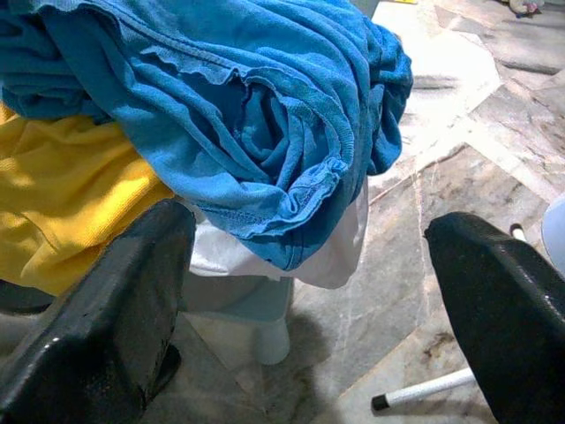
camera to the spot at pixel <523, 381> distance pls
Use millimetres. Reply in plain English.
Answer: The spot at pixel <523, 381> lies at roughly 66 millimetres from the camera.
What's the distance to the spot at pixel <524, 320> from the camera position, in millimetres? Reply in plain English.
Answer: In camera coordinates, the spot at pixel <524, 320> has a depth of 64 millimetres.
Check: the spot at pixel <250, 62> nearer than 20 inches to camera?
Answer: Yes.
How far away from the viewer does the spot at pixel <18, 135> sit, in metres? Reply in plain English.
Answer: The spot at pixel <18, 135> sits 0.230 metres from the camera.
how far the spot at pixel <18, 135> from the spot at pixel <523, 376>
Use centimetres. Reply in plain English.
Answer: The spot at pixel <18, 135> and the spot at pixel <523, 376> are 28.0 centimetres apart.
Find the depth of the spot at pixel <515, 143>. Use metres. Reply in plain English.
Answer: Measured from the camera, the spot at pixel <515, 143> is 1.115 metres away.
